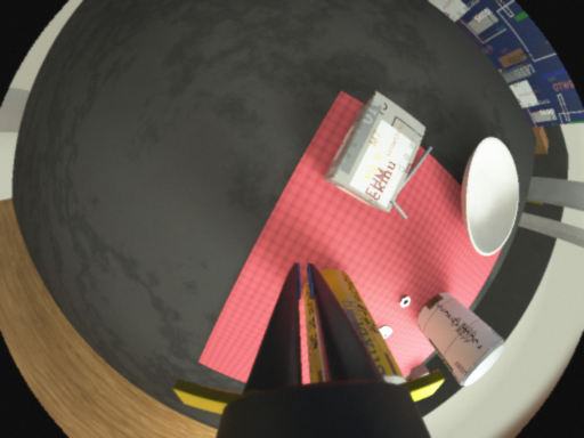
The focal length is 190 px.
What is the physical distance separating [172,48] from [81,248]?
35.4cm

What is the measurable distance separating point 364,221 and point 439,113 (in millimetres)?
165

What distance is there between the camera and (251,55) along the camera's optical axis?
150mm

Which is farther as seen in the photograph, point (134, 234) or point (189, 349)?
point (189, 349)

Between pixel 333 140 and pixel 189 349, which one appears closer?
pixel 333 140

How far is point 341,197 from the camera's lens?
0.18 metres

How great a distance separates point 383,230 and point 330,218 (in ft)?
0.19

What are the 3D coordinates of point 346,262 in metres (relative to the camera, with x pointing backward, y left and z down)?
(-0.188, -0.055, 0.045)

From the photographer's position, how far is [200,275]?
195mm

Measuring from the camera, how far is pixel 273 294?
196 millimetres

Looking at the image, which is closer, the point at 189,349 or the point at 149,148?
the point at 149,148

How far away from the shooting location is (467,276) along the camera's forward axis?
0.19 m

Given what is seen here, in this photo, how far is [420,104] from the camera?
157mm

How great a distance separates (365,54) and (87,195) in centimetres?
42.5

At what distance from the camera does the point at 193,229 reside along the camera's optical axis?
185mm

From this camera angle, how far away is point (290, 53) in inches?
5.90

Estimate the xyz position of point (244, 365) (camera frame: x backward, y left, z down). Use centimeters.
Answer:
(-22.1, 6.9, 21.4)
